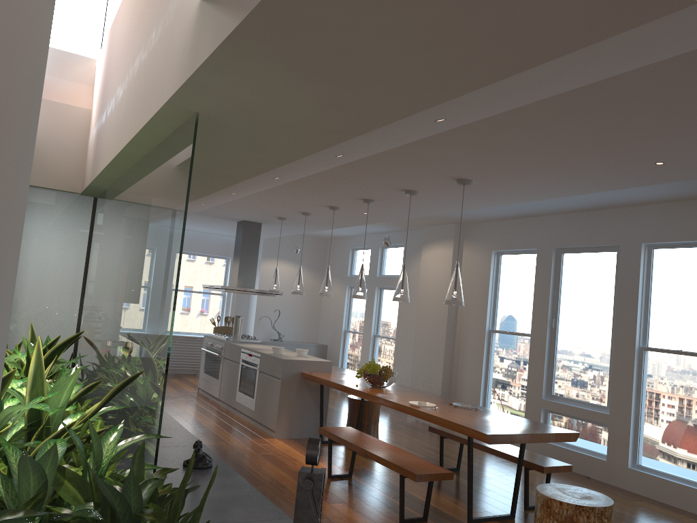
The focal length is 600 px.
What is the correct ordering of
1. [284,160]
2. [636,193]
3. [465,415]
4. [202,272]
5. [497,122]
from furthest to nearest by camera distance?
[202,272] > [636,193] > [465,415] > [284,160] > [497,122]

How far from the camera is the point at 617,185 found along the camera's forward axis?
445 centimetres

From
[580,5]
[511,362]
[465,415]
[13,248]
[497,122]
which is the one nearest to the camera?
[580,5]

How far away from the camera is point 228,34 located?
1954mm

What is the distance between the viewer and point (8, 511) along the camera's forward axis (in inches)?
68.6

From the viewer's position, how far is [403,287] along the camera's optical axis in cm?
529

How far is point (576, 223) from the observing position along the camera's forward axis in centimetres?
653

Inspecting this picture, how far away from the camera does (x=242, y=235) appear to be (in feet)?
27.9

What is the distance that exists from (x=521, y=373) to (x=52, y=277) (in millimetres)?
5137

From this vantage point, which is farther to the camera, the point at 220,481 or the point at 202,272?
the point at 202,272

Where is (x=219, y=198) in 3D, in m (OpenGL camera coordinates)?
(-1.27, 0.62, -5.96)

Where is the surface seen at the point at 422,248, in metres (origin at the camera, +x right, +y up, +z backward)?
(1.06, 0.19, -8.70)

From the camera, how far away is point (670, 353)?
18.1 ft

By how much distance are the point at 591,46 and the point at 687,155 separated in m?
2.19

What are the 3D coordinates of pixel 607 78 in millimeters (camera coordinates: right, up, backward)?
(1120, 791, -2611)

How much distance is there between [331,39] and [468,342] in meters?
6.34

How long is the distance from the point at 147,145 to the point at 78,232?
272 cm

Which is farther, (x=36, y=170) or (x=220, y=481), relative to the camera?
(x=36, y=170)

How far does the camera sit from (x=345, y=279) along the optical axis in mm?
10800

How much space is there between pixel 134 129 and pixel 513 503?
3.70 meters

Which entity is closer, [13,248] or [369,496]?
[13,248]

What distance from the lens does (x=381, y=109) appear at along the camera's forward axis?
2518 millimetres

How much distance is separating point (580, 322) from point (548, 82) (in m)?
4.57
